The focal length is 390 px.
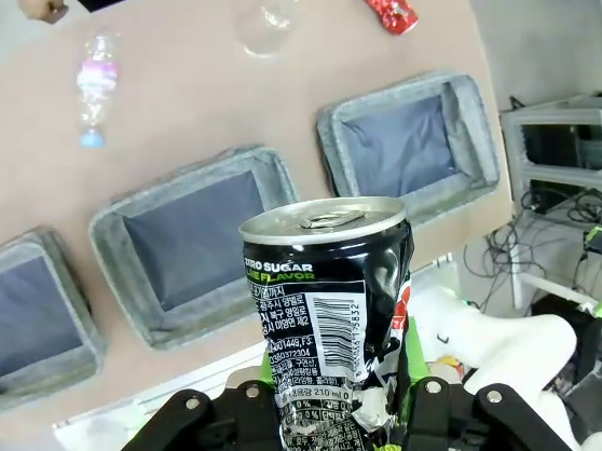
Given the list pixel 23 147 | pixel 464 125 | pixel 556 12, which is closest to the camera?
pixel 23 147

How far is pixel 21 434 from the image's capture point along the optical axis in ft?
1.75

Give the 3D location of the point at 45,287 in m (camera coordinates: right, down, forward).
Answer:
(-0.401, 0.092, 0.518)

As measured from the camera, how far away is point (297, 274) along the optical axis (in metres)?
0.10

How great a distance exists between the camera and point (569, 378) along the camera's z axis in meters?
1.93

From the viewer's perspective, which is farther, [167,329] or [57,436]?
[57,436]

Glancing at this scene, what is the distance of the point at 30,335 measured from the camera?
1.707ft

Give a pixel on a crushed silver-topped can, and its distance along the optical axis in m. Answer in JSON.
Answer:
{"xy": [332, 322], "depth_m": 0.099}

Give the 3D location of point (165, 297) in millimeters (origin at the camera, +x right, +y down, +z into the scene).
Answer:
(-213, 111, 583)

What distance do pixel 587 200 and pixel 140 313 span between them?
1.79 m

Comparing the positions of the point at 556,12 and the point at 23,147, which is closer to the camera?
the point at 23,147

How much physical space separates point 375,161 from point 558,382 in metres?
2.31

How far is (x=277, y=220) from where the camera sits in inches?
4.45

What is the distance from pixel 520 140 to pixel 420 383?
1.93 meters

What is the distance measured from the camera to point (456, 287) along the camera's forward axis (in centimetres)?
92.1

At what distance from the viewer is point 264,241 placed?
98mm

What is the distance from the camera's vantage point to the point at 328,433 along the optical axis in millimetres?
104

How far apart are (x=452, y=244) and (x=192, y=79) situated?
22.36 inches
